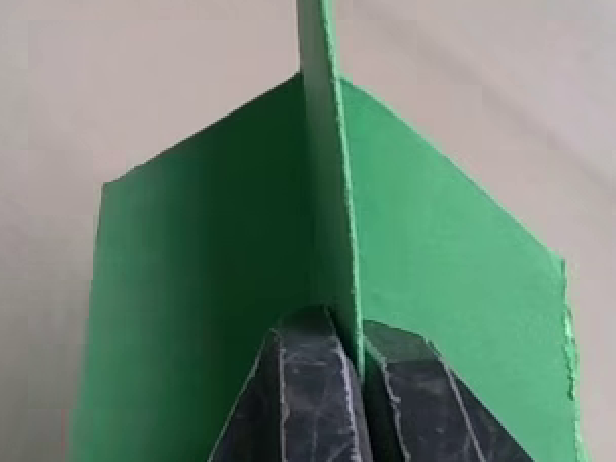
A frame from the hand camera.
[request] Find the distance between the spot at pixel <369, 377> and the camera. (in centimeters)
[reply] That's 8.0 cm.
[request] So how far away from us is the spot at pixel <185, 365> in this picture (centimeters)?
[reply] 10.9 cm.
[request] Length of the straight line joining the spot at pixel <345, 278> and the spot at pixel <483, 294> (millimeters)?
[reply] Somewhere around 51 mm.
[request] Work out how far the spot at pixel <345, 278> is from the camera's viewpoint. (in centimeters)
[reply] About 9.0 cm from the camera.
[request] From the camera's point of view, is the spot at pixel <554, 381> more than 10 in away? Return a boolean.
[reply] false
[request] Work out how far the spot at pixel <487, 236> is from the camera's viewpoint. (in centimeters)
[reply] Roughly 14.1 cm from the viewpoint.
